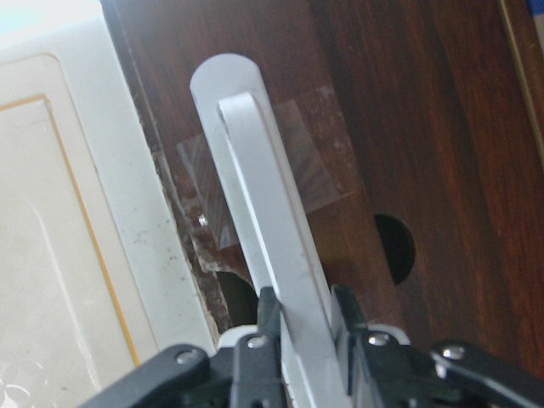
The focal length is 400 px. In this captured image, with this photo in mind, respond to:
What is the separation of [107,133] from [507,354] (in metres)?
0.234

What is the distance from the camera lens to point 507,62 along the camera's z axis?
20.4 cm

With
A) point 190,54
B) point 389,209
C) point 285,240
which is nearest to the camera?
point 285,240

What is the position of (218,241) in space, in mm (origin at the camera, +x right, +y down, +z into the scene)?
(-28, 18, 183)

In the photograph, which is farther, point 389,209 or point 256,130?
point 389,209

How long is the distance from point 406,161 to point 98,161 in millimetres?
152

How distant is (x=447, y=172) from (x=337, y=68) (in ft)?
0.253

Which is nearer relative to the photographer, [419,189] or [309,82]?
[309,82]

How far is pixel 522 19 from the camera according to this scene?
0.203 m

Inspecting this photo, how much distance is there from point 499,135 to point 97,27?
0.675 feet

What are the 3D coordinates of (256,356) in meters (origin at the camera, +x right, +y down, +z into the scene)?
(-0.006, 0.039, 0.101)

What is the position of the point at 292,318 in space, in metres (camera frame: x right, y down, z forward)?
(0.005, 0.043, 0.148)

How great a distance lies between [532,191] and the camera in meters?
0.208

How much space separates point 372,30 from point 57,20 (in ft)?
0.494

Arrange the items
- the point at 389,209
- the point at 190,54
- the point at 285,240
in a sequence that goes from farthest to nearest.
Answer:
the point at 389,209 → the point at 190,54 → the point at 285,240

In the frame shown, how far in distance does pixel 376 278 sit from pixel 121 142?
0.138 meters

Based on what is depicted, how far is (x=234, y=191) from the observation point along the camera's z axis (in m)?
0.164

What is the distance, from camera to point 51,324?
19.4cm

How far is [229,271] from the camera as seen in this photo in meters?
0.189

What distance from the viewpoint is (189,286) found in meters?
0.197

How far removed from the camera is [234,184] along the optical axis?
6.44 inches

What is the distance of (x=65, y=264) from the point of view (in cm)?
19.3
